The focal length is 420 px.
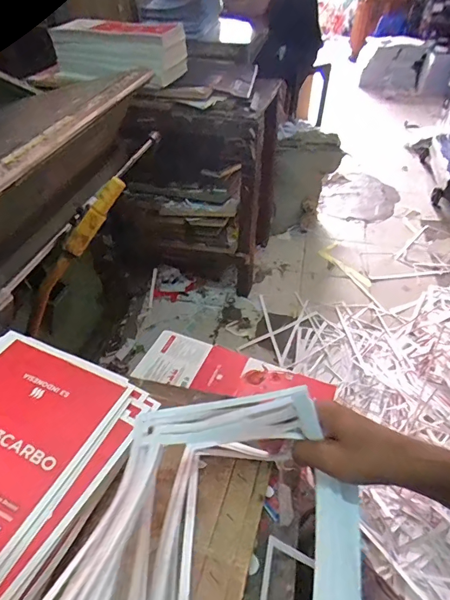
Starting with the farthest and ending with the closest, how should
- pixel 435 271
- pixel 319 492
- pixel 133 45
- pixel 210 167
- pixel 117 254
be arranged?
pixel 435 271
pixel 117 254
pixel 210 167
pixel 133 45
pixel 319 492

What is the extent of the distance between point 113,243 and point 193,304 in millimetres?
403

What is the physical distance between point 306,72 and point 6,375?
251.9cm

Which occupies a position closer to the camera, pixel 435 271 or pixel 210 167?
pixel 210 167

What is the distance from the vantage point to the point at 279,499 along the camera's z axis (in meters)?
0.445

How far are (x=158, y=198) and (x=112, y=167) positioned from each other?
369 mm

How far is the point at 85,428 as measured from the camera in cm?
40.1

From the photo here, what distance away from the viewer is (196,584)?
1.148 ft

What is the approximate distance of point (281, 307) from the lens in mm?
1705

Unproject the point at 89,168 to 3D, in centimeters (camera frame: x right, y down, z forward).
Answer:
(-36.6, -35.5, 113.8)

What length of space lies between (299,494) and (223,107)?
125.4cm

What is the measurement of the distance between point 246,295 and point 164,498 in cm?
139.9

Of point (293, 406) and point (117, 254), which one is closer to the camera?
point (293, 406)

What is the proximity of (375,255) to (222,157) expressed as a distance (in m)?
0.935

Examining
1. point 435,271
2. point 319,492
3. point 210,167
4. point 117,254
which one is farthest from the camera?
point 435,271

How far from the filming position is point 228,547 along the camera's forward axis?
1.232 feet

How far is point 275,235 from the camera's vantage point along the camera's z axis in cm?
210.2

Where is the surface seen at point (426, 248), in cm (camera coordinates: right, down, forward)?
(97.7, -25.0, 204.1)

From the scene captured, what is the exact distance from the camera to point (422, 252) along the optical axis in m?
2.011

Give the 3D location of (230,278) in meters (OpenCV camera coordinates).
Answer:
(0.022, -0.093, 1.835)

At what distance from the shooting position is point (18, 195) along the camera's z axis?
981 millimetres

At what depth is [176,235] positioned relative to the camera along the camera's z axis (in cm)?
164.0

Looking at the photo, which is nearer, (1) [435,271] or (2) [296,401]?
(2) [296,401]
